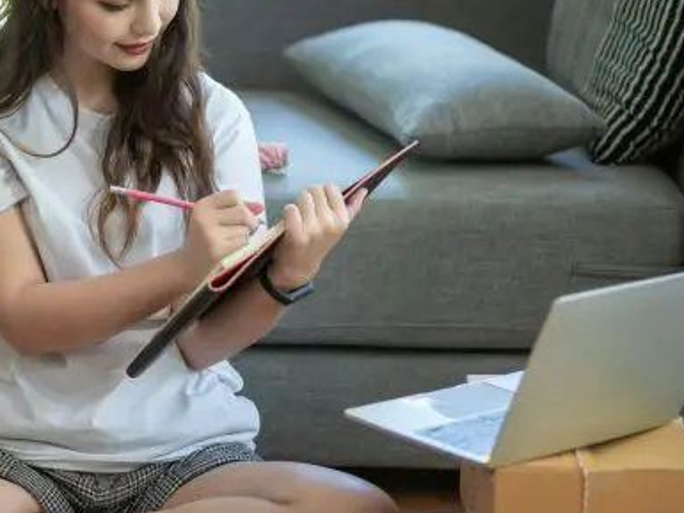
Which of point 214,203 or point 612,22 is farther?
point 612,22

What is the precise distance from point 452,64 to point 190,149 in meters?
0.96

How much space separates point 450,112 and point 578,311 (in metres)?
1.50

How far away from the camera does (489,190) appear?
13.3 feet

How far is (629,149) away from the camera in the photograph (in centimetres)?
421

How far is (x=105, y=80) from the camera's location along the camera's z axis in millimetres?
3482

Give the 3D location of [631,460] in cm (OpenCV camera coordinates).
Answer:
(26, 18, 287)

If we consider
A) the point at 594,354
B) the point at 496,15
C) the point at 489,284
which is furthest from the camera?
the point at 496,15

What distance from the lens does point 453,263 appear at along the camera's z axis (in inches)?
158

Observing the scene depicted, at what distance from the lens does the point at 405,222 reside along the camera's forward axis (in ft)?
13.1

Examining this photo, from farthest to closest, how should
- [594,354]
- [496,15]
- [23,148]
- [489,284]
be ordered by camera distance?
[496,15]
[489,284]
[23,148]
[594,354]

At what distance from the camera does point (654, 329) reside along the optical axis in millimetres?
2829

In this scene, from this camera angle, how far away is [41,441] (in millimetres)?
3380

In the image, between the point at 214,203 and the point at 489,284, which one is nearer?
the point at 214,203

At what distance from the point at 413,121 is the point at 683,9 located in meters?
0.39

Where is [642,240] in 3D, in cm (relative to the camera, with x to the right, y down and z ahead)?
(37, -2, 401)

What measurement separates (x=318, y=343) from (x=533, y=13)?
113 centimetres

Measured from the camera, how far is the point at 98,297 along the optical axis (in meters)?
3.23

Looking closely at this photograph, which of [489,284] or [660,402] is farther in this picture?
[489,284]

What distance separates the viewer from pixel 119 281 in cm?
322

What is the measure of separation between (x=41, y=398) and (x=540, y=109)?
3.38 ft

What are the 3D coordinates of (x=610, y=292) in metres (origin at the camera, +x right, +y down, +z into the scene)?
(0.22, 0.03, 2.69)

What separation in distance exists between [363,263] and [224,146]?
0.55 metres
